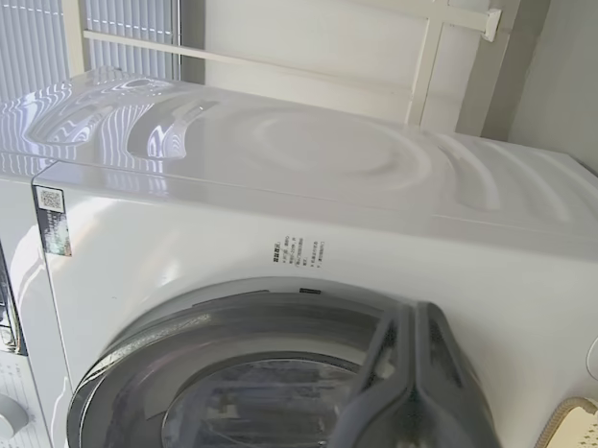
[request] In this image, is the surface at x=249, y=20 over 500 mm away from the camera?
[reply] Yes
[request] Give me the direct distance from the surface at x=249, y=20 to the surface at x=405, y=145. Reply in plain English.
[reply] 632 mm or so.
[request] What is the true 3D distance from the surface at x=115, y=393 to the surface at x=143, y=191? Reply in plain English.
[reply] They're about 200 mm apart.
